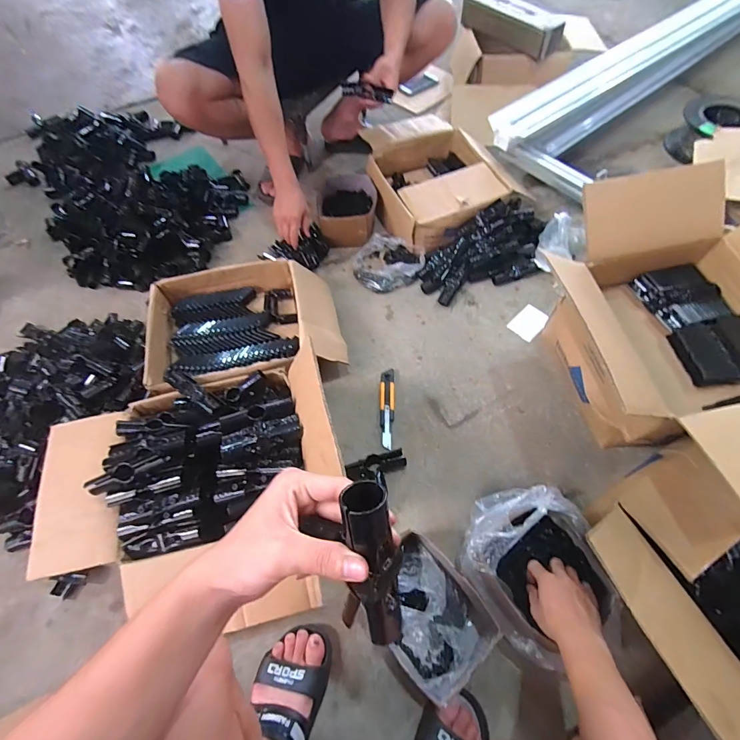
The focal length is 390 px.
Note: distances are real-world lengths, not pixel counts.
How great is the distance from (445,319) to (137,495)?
751mm

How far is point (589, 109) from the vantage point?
114.5 centimetres

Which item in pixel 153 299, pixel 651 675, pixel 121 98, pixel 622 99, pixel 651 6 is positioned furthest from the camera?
pixel 651 6

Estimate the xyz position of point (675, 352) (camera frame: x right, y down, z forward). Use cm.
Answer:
(57.2, -3.3, 72.7)

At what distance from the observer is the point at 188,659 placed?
28.0 cm

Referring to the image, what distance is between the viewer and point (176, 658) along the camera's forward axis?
271 mm

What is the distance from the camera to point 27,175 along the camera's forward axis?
1.301m

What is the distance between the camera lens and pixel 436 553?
0.693m

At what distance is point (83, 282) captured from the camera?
106.2 cm

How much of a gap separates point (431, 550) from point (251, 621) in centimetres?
31.7

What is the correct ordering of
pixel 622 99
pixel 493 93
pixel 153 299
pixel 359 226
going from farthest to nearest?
pixel 493 93
pixel 622 99
pixel 359 226
pixel 153 299

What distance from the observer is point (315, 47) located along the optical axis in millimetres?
1077

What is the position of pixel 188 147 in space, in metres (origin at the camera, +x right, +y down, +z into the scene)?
(-0.638, -0.783, 1.364)

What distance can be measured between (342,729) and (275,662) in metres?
0.148

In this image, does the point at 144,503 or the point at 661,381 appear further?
the point at 661,381

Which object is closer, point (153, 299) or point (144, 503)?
point (144, 503)

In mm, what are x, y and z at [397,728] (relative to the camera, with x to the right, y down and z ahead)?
(44, 563, 611)

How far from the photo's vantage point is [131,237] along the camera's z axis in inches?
40.93

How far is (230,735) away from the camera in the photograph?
320 millimetres

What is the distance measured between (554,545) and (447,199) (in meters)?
0.829

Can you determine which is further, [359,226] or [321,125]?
[321,125]

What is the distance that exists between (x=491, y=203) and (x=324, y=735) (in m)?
1.135

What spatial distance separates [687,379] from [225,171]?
1.368 m
